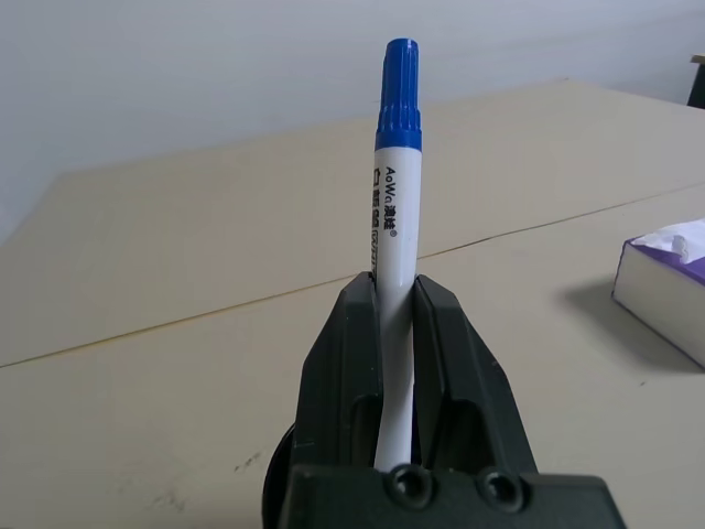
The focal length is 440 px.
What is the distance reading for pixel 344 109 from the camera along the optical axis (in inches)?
34.90

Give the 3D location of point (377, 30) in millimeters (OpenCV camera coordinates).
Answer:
(48, -461, 847)

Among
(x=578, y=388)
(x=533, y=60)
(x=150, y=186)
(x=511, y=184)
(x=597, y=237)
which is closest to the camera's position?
(x=578, y=388)

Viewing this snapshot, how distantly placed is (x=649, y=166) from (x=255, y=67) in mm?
659

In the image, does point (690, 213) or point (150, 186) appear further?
point (150, 186)

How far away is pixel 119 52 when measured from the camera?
73.7 cm

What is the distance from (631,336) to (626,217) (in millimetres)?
179

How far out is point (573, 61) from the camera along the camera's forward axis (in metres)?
1.02

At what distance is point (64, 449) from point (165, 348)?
0.10 meters

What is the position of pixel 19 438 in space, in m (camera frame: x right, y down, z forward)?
(-0.239, 0.123, 0.310)

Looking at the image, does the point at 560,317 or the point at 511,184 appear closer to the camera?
the point at 560,317

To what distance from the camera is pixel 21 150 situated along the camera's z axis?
0.75 metres

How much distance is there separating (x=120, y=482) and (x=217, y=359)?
0.11 metres

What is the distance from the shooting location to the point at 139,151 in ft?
2.65

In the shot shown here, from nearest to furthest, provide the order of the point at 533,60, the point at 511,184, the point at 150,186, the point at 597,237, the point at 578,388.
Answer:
the point at 578,388 < the point at 597,237 < the point at 511,184 < the point at 150,186 < the point at 533,60

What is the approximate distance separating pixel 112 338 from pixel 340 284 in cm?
21.2

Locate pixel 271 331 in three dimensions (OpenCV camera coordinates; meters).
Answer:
(-0.069, 0.055, 0.372)

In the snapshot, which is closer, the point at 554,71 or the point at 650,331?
the point at 650,331

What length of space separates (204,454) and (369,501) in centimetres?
26.5

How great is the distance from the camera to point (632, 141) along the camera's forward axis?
602 mm

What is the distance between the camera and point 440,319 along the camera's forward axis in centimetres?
9.9

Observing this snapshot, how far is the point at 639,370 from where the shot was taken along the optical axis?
29.6 cm

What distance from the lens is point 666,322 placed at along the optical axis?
0.31 metres
